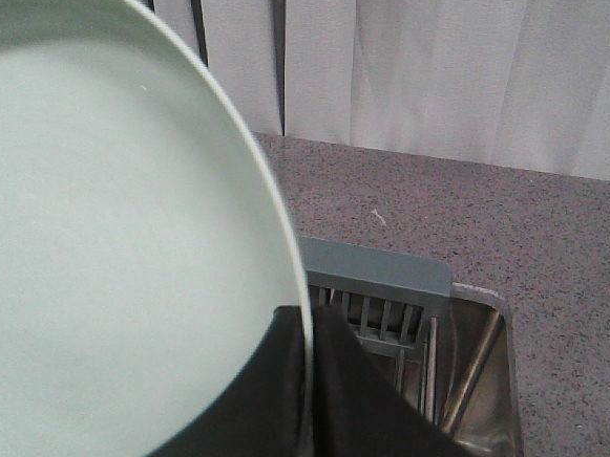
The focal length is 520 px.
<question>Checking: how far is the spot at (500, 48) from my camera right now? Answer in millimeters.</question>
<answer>464 millimeters</answer>
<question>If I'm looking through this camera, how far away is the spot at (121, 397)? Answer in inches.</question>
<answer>6.3 inches</answer>
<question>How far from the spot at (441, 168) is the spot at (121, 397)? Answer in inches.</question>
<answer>17.1 inches</answer>
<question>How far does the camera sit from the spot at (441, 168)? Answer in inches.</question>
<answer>20.8 inches</answer>
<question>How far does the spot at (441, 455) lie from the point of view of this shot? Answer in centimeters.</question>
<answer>6.4 centimeters</answer>
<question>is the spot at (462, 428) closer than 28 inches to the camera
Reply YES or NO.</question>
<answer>YES</answer>
